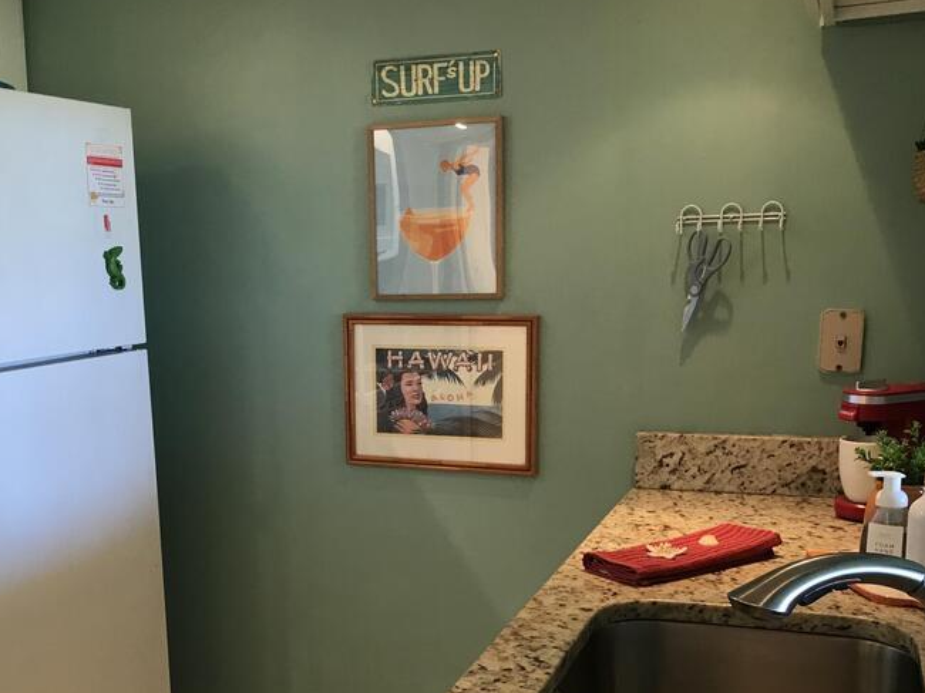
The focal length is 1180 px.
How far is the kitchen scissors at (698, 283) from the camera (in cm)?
223.5
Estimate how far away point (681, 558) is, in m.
1.81
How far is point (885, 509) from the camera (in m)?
1.65
